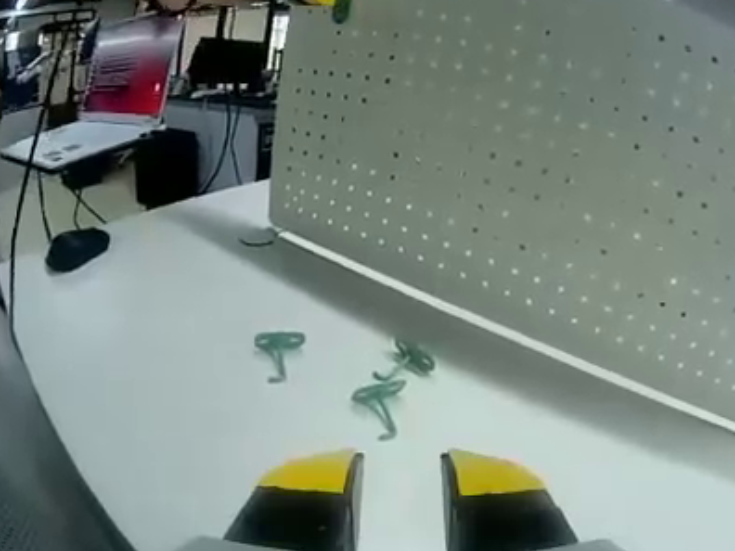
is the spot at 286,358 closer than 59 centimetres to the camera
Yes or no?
yes

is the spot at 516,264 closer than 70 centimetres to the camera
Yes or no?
yes

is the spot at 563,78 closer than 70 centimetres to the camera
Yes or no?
yes

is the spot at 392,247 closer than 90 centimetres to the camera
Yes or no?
yes

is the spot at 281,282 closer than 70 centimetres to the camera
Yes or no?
yes

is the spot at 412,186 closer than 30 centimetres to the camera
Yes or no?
no

